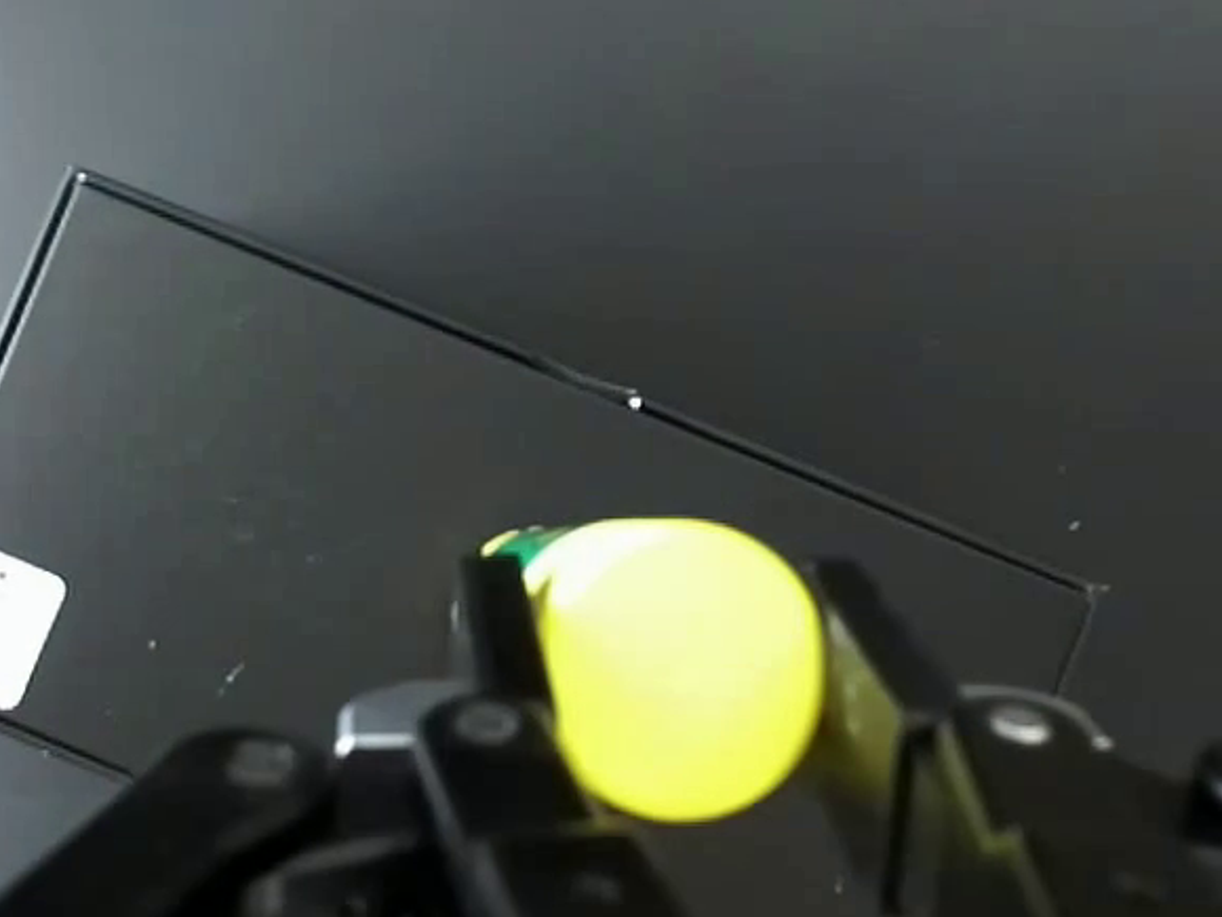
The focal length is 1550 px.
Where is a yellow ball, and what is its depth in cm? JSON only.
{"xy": [679, 616], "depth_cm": 15.7}
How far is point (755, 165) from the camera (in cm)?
34.9
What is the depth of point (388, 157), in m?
0.35
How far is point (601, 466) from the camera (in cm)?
27.3
